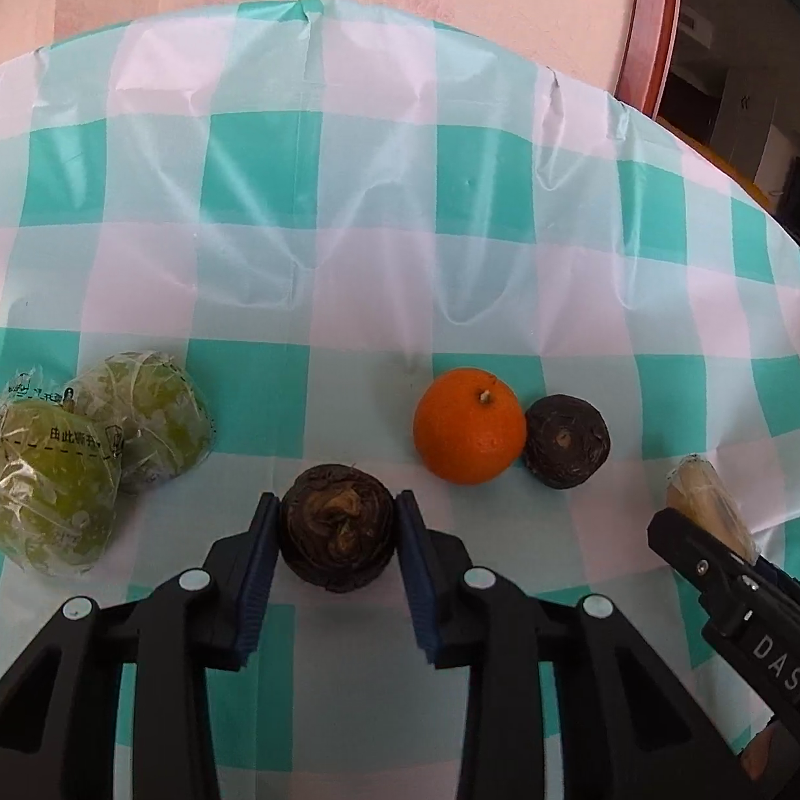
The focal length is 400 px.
Set the gripper width for the dark round fruit @ [335, 537]: how wide is it?
Roughly 30 mm.

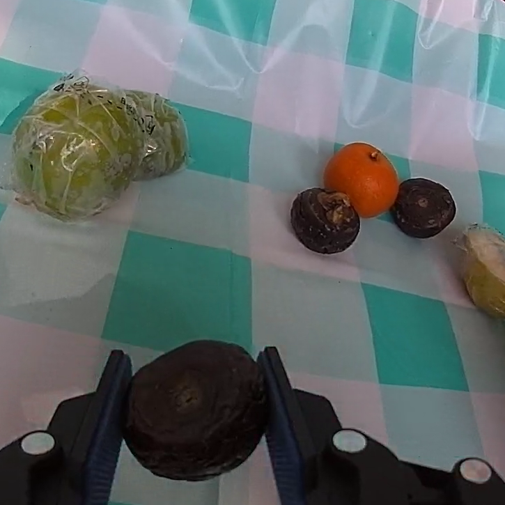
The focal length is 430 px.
Set the gripper width for the dark brown round fruit @ [323, 218]: how wide is it?
Roughly 35 mm.

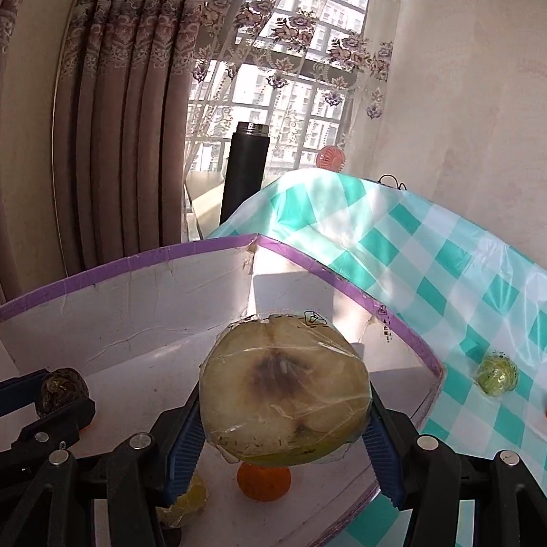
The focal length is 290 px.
Set the gripper width for the plastic-wrapped yellow fruit @ [286, 392]: how wide is it?
Roughly 60 mm.

